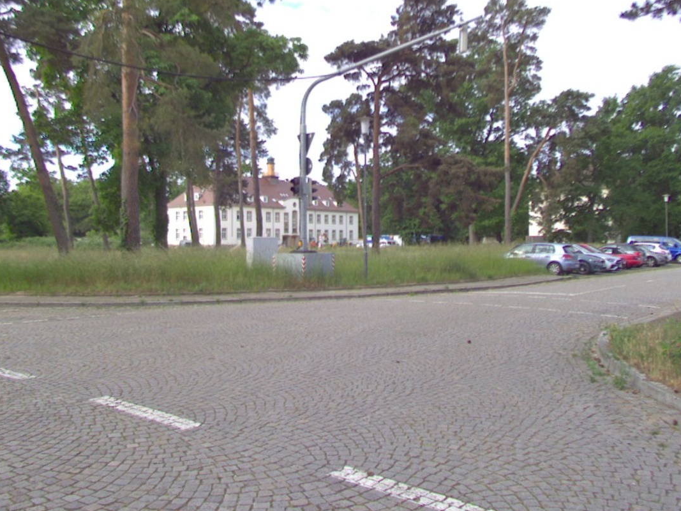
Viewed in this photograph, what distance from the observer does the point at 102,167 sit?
99.7 ft

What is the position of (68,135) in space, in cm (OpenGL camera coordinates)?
(-1294, 554, -2962)

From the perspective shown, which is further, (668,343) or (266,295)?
(266,295)

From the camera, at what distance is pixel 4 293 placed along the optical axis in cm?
1774

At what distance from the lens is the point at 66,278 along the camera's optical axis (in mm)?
18203

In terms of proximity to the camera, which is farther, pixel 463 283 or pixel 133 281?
pixel 463 283

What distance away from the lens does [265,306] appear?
16.5m

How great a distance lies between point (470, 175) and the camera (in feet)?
106

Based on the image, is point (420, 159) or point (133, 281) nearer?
point (133, 281)

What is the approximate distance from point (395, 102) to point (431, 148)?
342 centimetres

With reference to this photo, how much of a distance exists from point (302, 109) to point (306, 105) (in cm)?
17

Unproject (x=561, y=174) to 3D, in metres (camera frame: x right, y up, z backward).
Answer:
(25.85, 9.20, -75.20)

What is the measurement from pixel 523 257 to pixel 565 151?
168ft

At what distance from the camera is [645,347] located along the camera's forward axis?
316 inches

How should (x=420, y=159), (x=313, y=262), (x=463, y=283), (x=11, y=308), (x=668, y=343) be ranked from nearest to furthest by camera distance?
1. (x=668, y=343)
2. (x=11, y=308)
3. (x=313, y=262)
4. (x=463, y=283)
5. (x=420, y=159)

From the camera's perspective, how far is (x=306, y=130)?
67.1ft

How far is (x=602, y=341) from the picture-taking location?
1033cm

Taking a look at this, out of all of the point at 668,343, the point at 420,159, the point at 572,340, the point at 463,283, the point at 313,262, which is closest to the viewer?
the point at 668,343

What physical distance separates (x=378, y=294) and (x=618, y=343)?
11093 mm

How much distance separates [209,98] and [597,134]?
59.1 meters

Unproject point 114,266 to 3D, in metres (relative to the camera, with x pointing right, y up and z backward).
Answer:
(-6.87, -0.31, -19.12)

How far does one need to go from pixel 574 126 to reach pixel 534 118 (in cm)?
462

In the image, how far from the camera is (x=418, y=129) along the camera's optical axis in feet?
107
